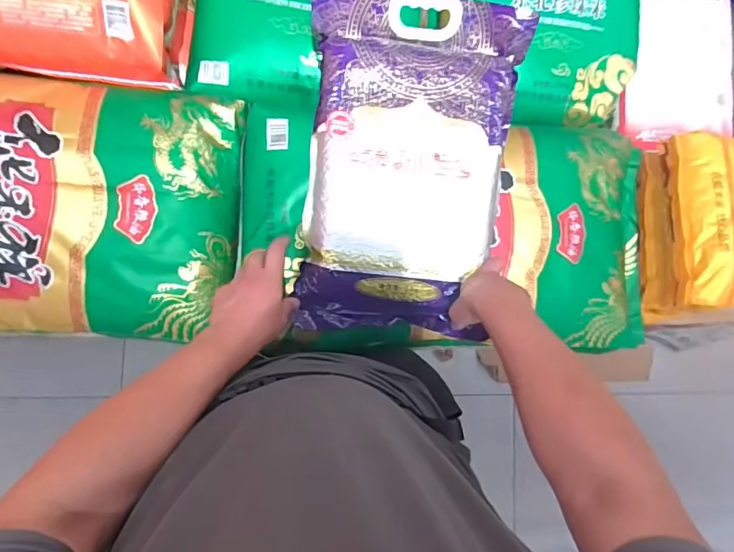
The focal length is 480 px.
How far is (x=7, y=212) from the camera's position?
639 mm

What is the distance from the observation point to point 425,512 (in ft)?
0.961

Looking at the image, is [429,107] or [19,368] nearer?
[429,107]

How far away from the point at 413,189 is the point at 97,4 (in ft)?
1.611

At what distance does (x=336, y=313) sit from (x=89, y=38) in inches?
20.17

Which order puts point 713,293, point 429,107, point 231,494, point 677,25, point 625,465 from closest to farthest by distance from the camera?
point 231,494, point 625,465, point 429,107, point 713,293, point 677,25

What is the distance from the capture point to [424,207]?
25.77 inches

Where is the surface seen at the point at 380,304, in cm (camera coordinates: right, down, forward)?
(1.9, 3.9, 67.3)

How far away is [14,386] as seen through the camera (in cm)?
191.5

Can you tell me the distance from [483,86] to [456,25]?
0.094 meters

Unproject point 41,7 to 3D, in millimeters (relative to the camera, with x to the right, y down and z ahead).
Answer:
(-429, -355, 636)

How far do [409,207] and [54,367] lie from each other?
1.990m

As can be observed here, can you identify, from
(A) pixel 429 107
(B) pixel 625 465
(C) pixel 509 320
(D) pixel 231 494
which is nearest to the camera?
(D) pixel 231 494

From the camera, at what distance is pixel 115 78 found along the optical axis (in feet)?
2.316

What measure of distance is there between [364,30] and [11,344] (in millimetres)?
1935

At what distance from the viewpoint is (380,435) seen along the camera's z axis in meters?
0.371

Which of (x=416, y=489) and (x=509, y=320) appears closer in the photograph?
(x=416, y=489)

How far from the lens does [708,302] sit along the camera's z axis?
0.736 meters

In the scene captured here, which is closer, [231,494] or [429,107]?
[231,494]

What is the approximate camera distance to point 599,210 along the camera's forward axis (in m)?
0.761

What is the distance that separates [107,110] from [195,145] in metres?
0.123

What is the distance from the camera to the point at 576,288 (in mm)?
756

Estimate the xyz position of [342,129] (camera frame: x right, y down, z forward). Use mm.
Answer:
(-32, -194, 635)
